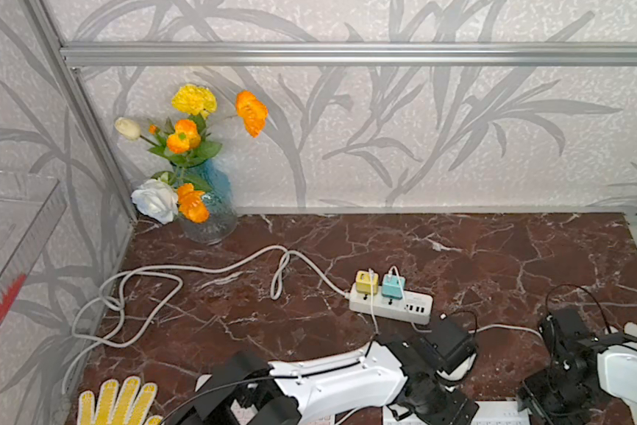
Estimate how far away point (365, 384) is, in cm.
59.7
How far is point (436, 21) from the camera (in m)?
0.95
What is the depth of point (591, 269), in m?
1.14
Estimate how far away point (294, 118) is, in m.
1.09
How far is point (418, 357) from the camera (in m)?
0.69
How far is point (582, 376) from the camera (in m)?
0.69
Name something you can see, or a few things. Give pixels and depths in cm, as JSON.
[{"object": "flower bouquet in vase", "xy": [195, 192], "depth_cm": 89.9}]
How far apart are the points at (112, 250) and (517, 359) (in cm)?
88.8
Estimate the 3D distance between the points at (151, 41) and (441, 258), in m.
0.69
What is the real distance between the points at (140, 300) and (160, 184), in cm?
31.7
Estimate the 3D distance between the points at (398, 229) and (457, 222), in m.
0.14
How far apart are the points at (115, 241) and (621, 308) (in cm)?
109.0
